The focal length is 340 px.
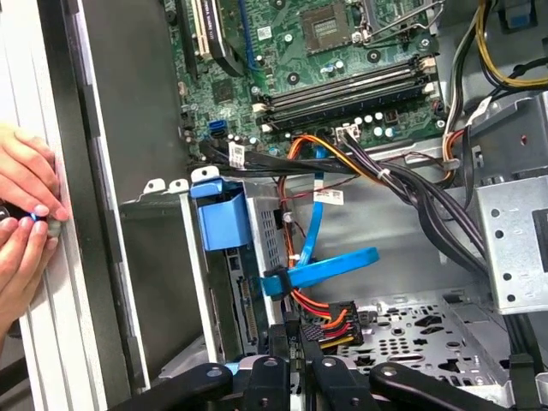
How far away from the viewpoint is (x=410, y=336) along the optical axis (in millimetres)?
250

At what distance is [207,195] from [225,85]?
0.615ft

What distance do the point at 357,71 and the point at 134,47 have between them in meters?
0.195

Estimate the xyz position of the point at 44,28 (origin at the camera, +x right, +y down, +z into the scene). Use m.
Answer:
(-0.136, -0.108, 0.201)

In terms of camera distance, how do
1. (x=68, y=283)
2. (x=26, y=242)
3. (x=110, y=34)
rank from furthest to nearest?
(x=68, y=283), (x=26, y=242), (x=110, y=34)

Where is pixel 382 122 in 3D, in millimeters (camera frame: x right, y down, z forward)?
(99, -78, 304)

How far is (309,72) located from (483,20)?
14.5 cm

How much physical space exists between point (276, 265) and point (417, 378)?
135 mm

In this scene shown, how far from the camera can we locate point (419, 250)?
12.49 inches

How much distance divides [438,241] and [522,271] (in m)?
0.050

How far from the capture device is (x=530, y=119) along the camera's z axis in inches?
6.52

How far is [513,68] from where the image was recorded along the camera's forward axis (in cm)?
28.8

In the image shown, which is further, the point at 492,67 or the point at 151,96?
the point at 151,96

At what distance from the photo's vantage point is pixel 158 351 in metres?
0.231

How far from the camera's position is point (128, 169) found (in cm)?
23.1

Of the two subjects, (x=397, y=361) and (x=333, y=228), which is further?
(x=333, y=228)

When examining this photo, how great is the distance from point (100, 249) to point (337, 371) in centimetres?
15.3

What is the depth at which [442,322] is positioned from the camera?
26.5 centimetres

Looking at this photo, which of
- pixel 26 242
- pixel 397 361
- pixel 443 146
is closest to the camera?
pixel 397 361

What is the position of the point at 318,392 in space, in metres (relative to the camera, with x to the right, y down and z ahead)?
(0.014, 0.056, 0.103)

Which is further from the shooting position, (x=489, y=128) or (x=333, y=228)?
(x=333, y=228)

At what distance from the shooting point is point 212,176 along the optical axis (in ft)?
0.640

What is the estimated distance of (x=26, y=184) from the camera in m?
0.389
